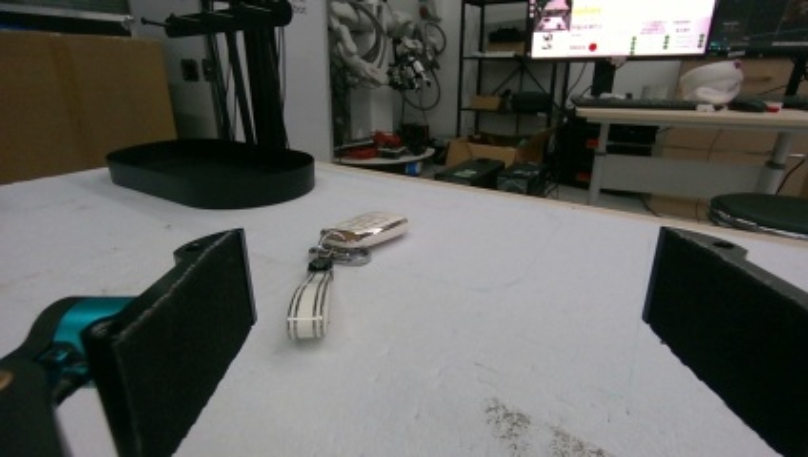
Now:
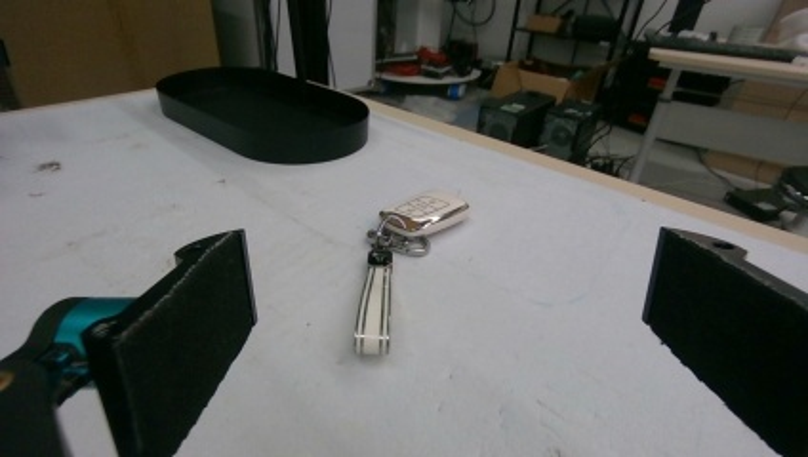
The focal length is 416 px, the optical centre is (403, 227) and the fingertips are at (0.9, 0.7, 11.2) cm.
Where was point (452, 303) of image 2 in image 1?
[392, 297]
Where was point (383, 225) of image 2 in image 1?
[324, 240]
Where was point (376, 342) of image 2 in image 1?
[309, 323]
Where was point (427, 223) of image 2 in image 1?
[368, 235]
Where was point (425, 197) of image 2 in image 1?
[366, 216]
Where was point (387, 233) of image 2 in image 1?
[328, 247]
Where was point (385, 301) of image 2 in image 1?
[321, 289]
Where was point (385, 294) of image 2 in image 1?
[321, 285]
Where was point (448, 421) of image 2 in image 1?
[385, 388]
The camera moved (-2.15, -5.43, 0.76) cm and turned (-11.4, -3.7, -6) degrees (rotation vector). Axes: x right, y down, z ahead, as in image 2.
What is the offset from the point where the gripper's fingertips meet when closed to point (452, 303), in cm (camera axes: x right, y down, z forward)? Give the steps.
In image 1: (392, 297)
Lens distortion: small
With the camera's turn undone = (392, 297) rotated by (11.4, 3.7, 6) degrees = (416, 214)
Parallax in y = 214 − 303 = -89 px
Pixels from centre = 214 − 227 = -13 px
Depth = (focal length × move down − pixels from centre × move ahead) / parallax = (416 × (-5.43) − (-13) × 0.76) / (-89) = (-2258.88 − (-9.88)) / (-89) = -2249 / (-89) = 25.3 cm
Right of the camera = (x − centre x) × depth / focal length = (452 − 403) × 25.3 / 416 = 3.0 cm
Down from the camera = (y − centre y) × depth / focal length = (303 − 227) × 25.3 / 416 = 4.6 cm
Offset = (right, down, depth) − fingertips = (3.0, 4.6, 25.3) − (0.9, 0.7, 11.2) = (2.1, 3.9, 14.1) cm
Would the fingertips close on that exact spot? no
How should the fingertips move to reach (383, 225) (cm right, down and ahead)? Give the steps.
In image 1: (324, 240)
Lens distortion: small
With the camera's turn undone = (324, 240) rotated by (11.4, 3.7, 6) degrees = (354, 150)
Parallax in y = 150 − 225 = -75 px
Pixels from centre = 150 − 227 = -77 px
Depth = (focal length × move down − pixels from centre × move ahead) / parallax = (416 × (-5.43) − (-77) × 0.76) / (-75) = (-2258.88 − (-58.52)) / (-75) = -2200.36 / (-75) = 29.3 cm
Right of the camera = (x − centre x) × depth / focal length = (383 − 403) × 29.3 / 416 = -1.4 cm
Down from the camera = (y − centre y) × depth / focal length = (225 − 227) × 29.3 / 416 = -0.1 cm
Offset = (right, down, depth) − fingertips = (-1.4, -0.1, 29.3) − (0.9, 0.7, 11.2) = (-2.3, -0.8, 18.1) cm
Would the fingertips close on that exact spot? no
